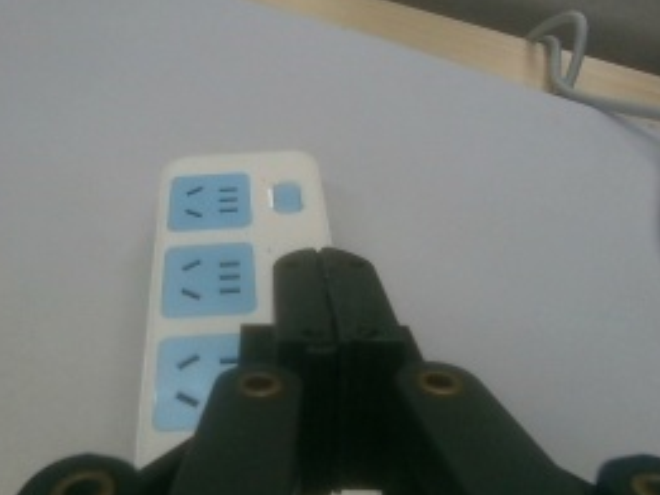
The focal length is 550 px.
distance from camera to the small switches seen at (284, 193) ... 23.7 centimetres.
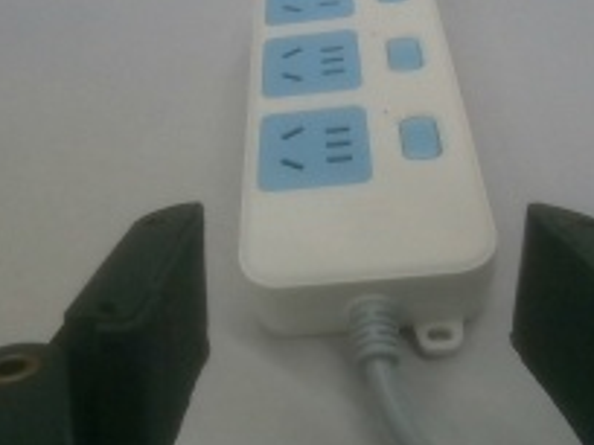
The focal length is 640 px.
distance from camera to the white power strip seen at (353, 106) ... 20.6 centimetres.
